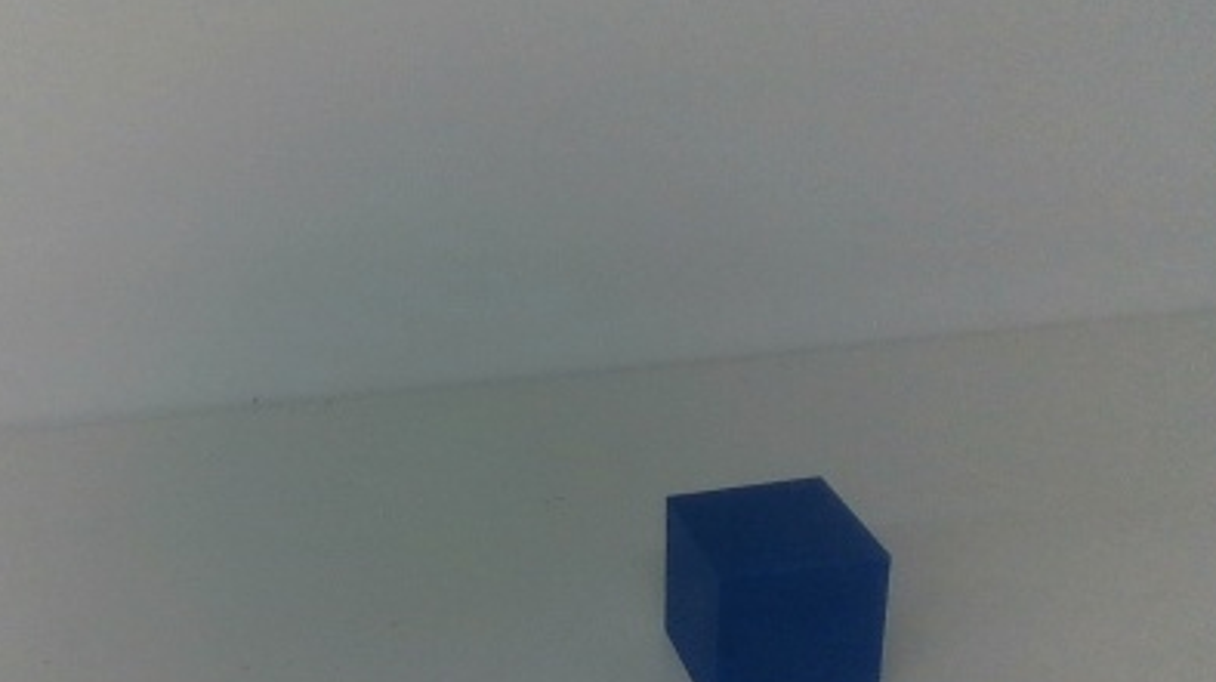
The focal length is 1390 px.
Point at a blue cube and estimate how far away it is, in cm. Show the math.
Pixel: (776, 594)
Edge pixels: (667, 612), (887, 583)
Size in pixels = sqrt((887 - 667)**2 + (612 - 583)**2) = 222 px
Real size ~ 6.8 cm
Depth = focal length * real size / size in pixels = 1390 * 6.8 / 222 = 42.6 cm
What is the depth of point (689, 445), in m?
0.566
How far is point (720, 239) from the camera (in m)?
0.619
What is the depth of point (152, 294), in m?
0.609
